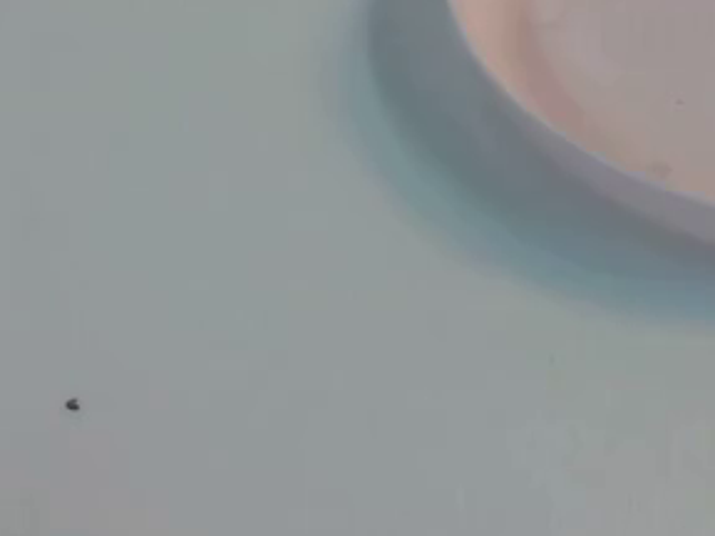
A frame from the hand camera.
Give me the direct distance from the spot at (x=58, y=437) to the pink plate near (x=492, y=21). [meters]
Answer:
0.138 meters
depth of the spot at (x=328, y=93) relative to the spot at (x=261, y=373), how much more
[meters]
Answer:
0.056 meters
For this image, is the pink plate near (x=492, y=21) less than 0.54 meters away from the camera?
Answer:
yep
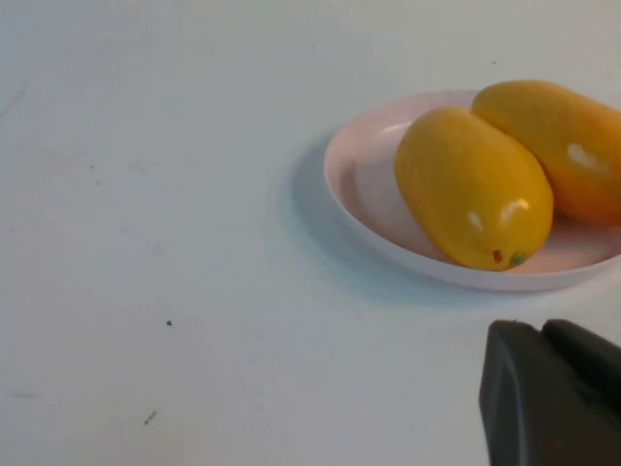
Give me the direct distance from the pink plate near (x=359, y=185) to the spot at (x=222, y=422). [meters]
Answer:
0.168 meters
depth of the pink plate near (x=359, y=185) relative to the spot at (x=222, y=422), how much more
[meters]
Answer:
0.113 meters
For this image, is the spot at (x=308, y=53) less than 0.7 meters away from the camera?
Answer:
yep
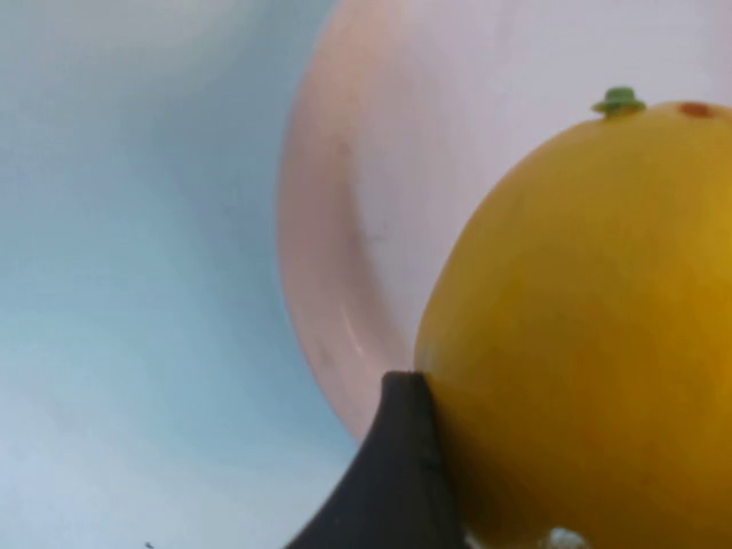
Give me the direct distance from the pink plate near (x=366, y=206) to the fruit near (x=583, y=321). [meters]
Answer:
0.115 meters
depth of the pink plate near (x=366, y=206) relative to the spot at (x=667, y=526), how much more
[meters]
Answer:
0.113 meters
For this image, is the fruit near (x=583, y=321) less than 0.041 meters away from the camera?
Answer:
nope
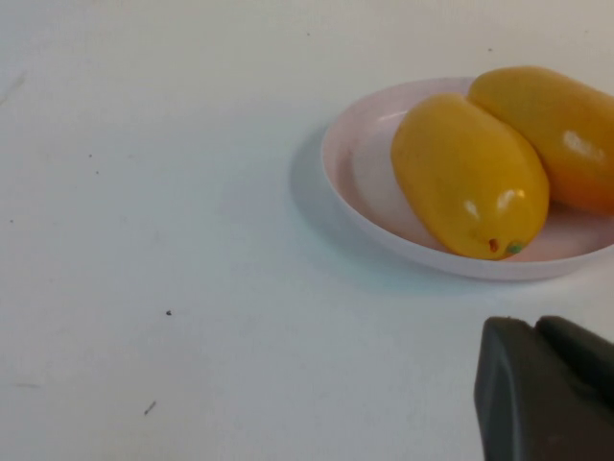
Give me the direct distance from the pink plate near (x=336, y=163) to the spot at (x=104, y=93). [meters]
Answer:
0.195 meters
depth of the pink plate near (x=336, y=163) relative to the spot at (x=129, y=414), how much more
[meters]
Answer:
0.110 meters
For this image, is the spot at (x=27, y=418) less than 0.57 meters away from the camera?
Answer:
yep
